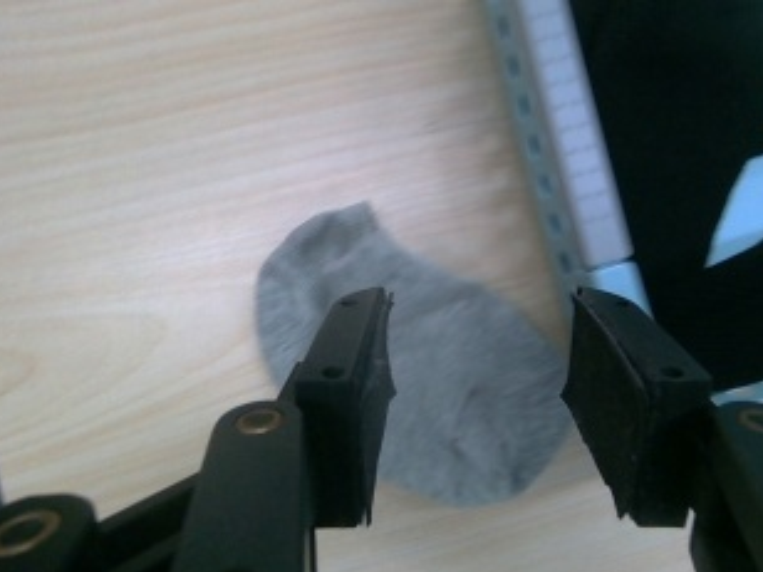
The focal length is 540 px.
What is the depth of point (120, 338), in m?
0.201
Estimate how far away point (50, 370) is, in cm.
19.9
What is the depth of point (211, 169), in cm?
20.5
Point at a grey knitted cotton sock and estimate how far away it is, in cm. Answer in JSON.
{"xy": [476, 414], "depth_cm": 21.5}
